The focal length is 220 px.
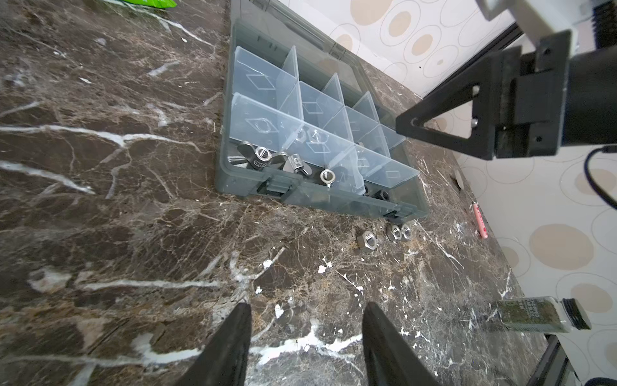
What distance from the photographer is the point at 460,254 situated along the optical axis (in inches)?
17.01

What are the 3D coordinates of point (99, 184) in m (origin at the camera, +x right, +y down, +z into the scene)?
(-0.152, -0.006, 0.159)

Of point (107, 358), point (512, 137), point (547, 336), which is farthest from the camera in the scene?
point (547, 336)

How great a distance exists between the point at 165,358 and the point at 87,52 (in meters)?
0.247

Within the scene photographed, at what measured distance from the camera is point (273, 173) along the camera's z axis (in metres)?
0.189

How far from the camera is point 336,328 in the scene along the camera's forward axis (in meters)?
0.217

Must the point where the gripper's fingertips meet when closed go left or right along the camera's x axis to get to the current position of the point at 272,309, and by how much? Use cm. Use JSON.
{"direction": "left", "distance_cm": 2.9}

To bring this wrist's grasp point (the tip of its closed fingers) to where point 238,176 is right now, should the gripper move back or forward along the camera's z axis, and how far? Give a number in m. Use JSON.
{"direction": "forward", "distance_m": 0.080}

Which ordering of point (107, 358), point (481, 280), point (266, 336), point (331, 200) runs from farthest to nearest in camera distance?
point (481, 280)
point (331, 200)
point (266, 336)
point (107, 358)

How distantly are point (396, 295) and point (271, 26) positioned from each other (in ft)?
1.481

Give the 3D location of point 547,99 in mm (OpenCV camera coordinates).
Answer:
(144, -52, 129)

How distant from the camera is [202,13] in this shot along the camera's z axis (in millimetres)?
299

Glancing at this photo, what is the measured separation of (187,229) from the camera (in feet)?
0.587

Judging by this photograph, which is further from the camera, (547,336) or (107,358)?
(547,336)

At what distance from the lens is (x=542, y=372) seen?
41.3 cm

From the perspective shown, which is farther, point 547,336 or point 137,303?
point 547,336

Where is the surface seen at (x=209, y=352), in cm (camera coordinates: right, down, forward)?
(-3.0, 4.6, 6.7)

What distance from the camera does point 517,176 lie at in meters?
0.614

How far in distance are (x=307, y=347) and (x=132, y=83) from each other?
280 mm

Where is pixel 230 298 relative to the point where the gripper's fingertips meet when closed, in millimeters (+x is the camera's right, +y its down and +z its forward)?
(-61, 29, 82)

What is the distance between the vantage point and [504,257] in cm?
56.0

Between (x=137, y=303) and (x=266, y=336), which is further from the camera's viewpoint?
(x=266, y=336)

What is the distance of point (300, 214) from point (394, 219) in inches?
6.20

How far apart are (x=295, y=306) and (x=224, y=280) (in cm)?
7.0

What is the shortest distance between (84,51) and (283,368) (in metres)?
0.308

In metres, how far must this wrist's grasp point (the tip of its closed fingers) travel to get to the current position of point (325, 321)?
0.139

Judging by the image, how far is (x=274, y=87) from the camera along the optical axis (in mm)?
260
